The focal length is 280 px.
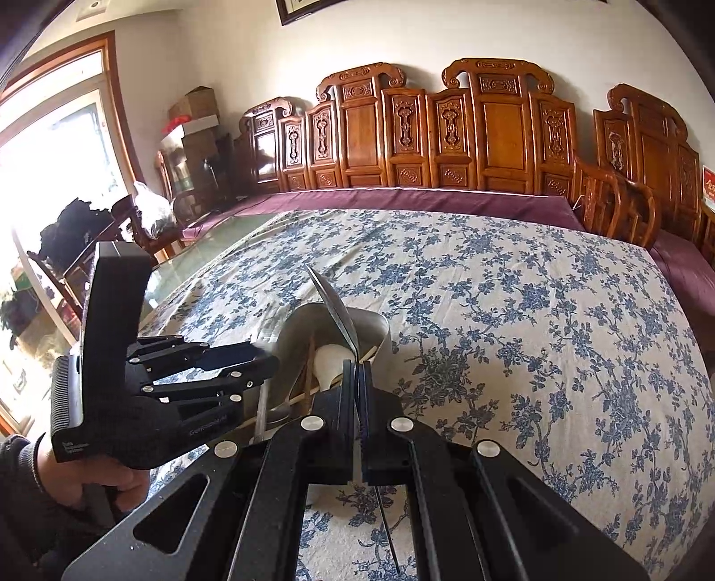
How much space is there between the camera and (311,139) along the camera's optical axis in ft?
4.514

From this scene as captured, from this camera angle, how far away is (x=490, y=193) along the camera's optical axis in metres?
1.008

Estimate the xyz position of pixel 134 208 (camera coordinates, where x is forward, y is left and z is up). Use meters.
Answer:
(1.004, 1.126, 0.477)

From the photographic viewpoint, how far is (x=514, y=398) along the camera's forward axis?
0.237m

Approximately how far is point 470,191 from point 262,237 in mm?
875

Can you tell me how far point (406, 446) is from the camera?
72mm

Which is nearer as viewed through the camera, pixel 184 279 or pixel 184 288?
pixel 184 288

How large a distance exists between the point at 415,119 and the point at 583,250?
1.018 m

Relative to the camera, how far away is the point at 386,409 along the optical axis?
90 mm

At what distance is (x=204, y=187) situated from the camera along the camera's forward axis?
5.122 feet

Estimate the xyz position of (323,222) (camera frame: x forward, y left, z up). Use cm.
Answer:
(69.8, 8.4, 20.7)

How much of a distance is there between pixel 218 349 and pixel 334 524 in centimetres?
17.8

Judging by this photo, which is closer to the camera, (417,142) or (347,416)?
(347,416)

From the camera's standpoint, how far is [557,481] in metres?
0.155

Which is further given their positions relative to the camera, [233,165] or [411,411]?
[233,165]

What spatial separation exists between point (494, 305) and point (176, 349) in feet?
1.224

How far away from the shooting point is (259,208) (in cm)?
140.4

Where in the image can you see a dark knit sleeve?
(18, 452)
